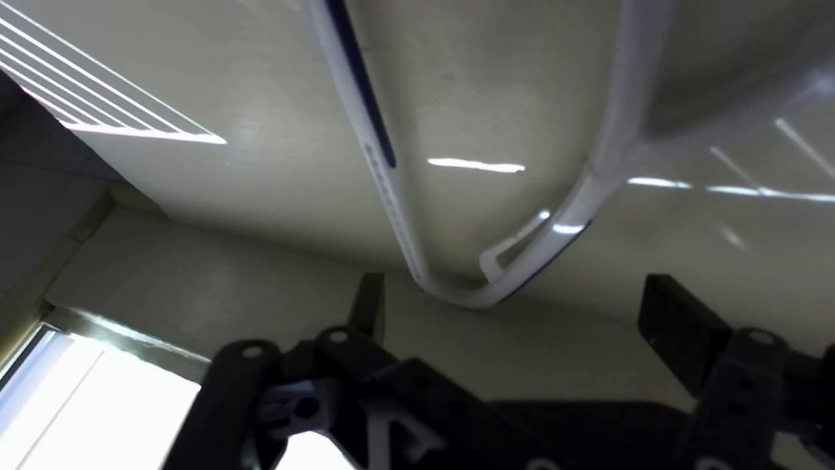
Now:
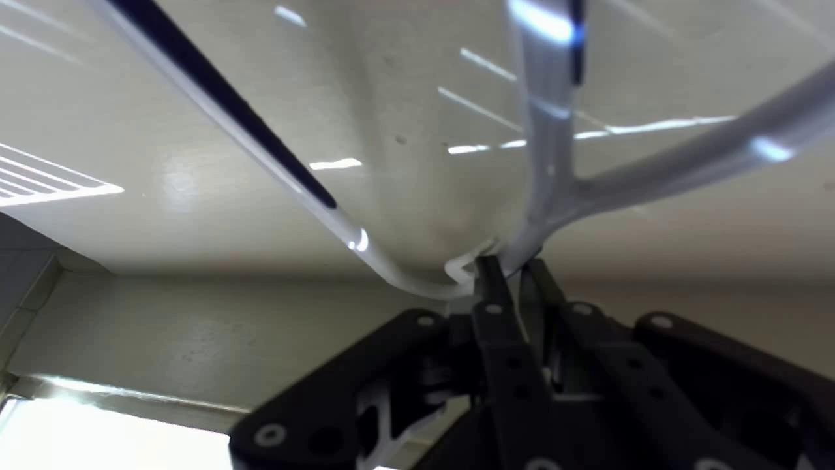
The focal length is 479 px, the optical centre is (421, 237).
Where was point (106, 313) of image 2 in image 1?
[157, 259]
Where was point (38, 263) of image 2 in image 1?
[90, 192]
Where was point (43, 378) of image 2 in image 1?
[82, 314]
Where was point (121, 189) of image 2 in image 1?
[223, 141]
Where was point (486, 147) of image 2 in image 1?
[688, 185]
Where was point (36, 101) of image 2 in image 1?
[171, 32]
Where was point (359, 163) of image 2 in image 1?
[519, 170]
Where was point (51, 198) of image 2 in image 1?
[140, 134]
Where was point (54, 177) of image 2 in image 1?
[153, 113]
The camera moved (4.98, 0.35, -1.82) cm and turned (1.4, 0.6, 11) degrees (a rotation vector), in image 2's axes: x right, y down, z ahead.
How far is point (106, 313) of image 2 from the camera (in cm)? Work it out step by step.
Match in image 1: (157, 259)
Lens distortion: small
Without the rotation = (157, 259) rotated by (-1.4, -0.6, -11) degrees = (160, 322)
Parallax in x = 160 - 106 = 54 px
Pixels from centre = 160 - 421 = -261 px
Depth = (focal length * move right - pixels from centre * move ahead) / parallax = (479 * 4.98 - (-261) * (-1.82)) / 54 = (2385.42 - 475.02) / 54 = 1910.4 / 54 = 35.4 cm
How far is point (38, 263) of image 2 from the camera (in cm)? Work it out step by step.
Match in image 1: (90, 192)
Lens distortion: small
Without the rotation = (90, 192) rotated by (-1.4, -0.6, -11) degrees = (81, 268)
Parallax in x = 81 - 38 = 43 px
Pixels from centre = 81 - 421 = -340 px
Depth = (focal length * move right - pixels from centre * move ahead) / parallax = (479 * 4.98 - (-340) * (-1.82)) / 43 = (2385.42 - 618.8) / 43 = 1766.62 / 43 = 41.1 cm
